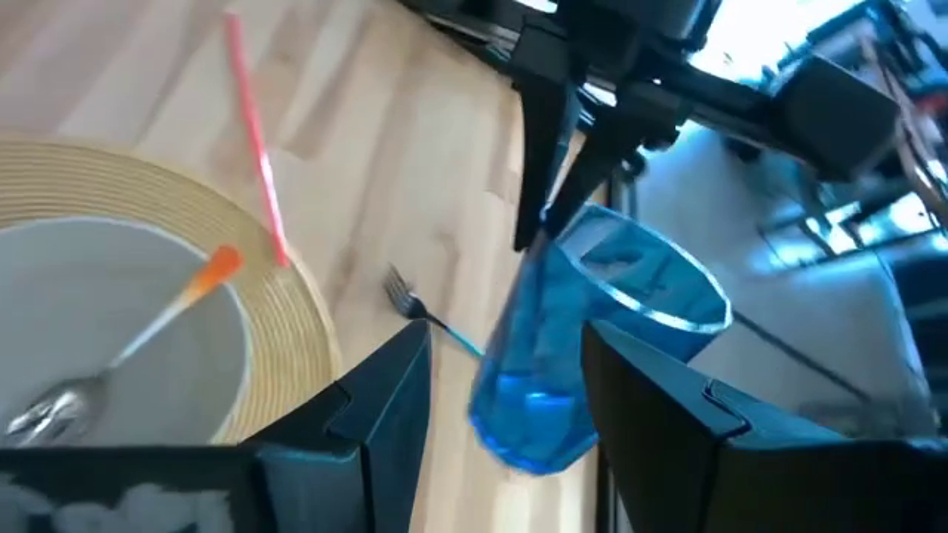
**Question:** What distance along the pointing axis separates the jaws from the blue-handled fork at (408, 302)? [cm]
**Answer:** 33.5

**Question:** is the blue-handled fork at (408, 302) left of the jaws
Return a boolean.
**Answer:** True

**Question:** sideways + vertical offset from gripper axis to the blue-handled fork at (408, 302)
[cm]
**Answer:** left by 7.4; down by 14.7

